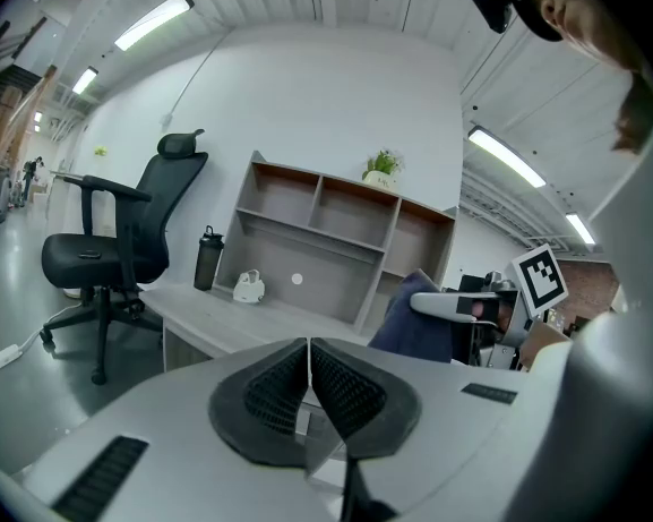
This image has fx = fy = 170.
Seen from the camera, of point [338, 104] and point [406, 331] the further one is point [338, 104].
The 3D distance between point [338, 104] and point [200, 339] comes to 115 cm.
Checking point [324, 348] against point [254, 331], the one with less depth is point [324, 348].
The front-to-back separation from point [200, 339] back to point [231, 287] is 36 cm.
